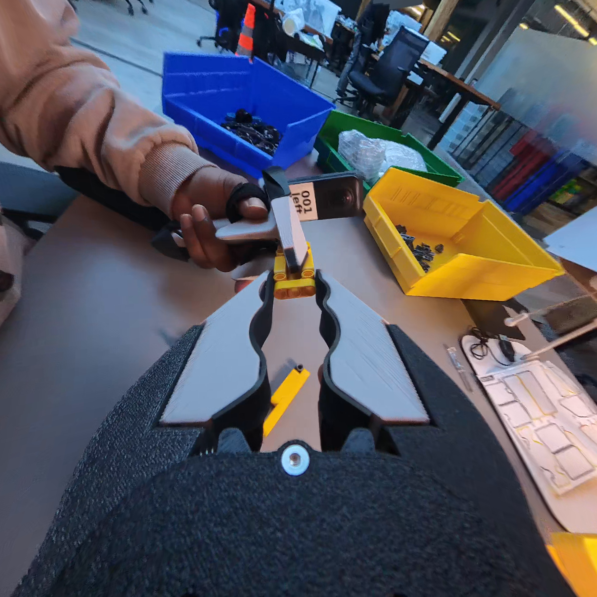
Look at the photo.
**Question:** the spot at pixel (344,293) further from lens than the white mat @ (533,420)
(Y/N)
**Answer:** N.

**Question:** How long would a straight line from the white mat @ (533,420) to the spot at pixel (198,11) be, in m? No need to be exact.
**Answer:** Close to 6.26 m.

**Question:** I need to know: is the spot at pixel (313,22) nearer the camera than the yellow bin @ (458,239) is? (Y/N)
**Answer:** N.

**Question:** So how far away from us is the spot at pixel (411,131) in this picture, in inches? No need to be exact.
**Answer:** That's 171 in.

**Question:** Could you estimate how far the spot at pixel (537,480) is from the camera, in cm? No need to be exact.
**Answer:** 27 cm, roughly.

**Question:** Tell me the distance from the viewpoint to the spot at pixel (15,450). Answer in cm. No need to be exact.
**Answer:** Depth: 15 cm.

